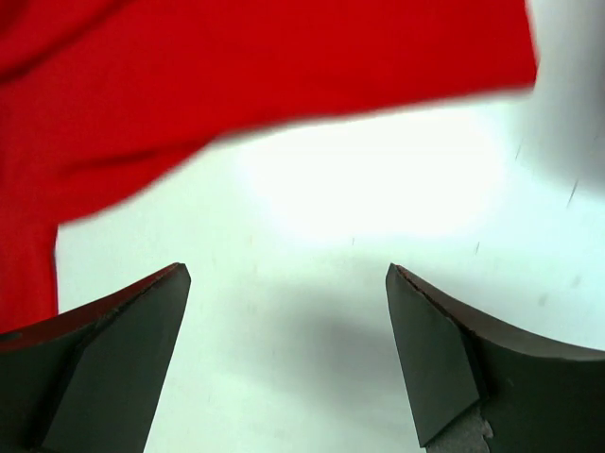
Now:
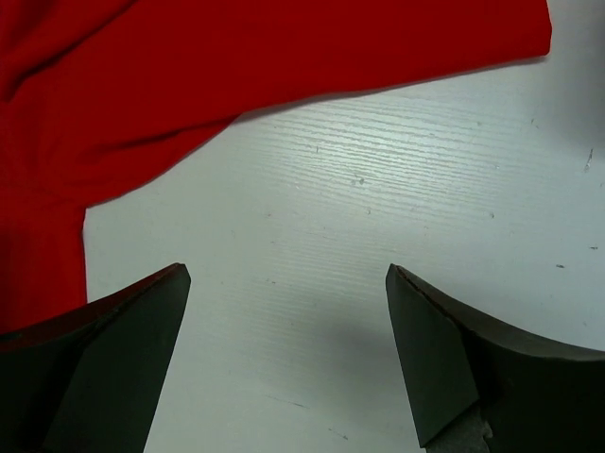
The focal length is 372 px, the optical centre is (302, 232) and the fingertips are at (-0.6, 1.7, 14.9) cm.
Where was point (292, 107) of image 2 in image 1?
[274, 128]
